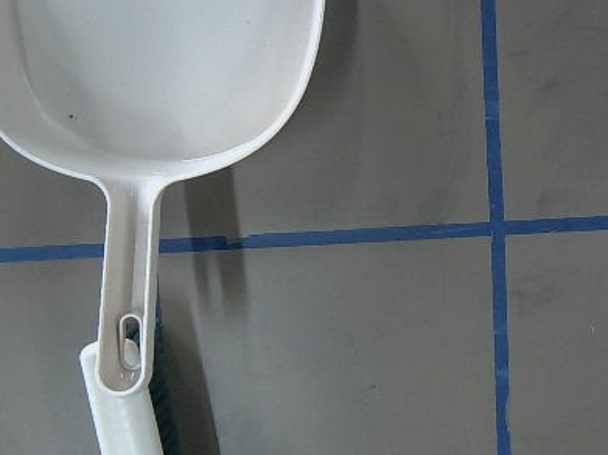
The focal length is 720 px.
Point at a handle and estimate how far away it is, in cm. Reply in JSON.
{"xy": [125, 367], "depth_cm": 42.8}
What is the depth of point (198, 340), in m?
0.509
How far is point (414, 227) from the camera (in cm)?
50.2
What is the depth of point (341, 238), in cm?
50.3
